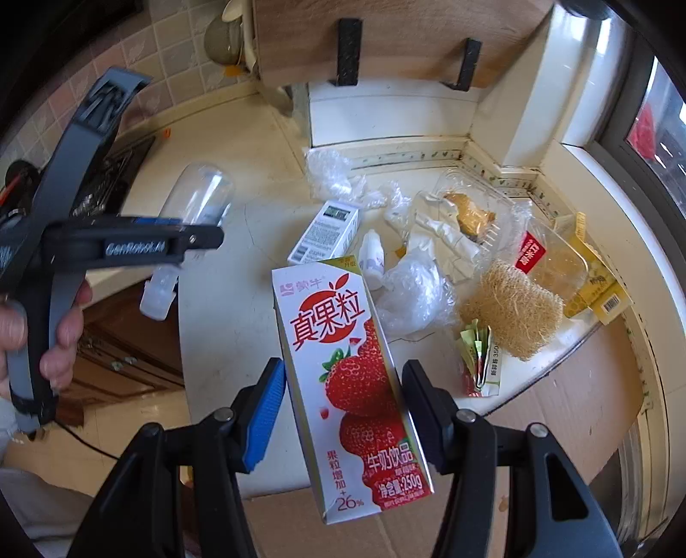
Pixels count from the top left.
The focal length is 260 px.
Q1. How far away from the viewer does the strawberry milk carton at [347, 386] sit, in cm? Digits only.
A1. 10.8

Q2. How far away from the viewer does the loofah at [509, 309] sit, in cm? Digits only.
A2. 18.1

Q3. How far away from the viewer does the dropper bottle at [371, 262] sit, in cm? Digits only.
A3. 23.2

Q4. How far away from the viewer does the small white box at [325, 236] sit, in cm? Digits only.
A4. 23.2

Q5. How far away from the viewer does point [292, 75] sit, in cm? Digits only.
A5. 18.6

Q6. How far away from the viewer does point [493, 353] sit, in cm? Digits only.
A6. 20.7

